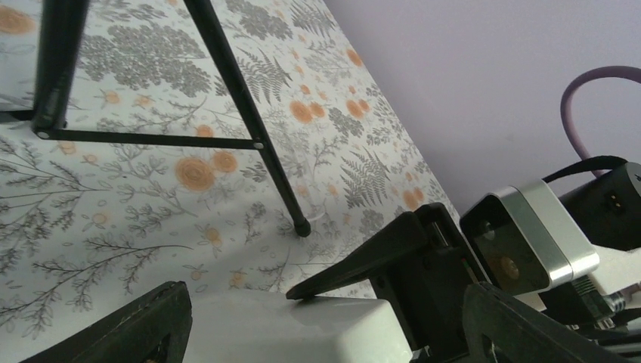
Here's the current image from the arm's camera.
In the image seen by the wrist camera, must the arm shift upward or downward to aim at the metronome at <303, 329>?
down

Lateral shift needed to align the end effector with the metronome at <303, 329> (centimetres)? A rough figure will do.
1cm to the left

